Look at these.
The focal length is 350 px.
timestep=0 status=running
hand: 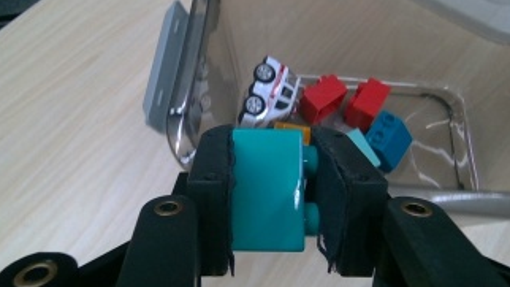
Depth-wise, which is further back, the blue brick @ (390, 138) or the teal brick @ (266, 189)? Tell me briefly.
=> It's the blue brick.
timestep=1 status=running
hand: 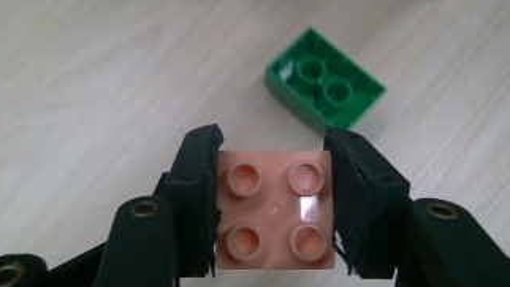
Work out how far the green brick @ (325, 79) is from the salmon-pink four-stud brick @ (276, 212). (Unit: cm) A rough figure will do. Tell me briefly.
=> That's roughly 10 cm.
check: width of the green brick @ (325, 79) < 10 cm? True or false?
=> True.
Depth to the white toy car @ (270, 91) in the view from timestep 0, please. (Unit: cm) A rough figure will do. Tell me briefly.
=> I'd say 27 cm.
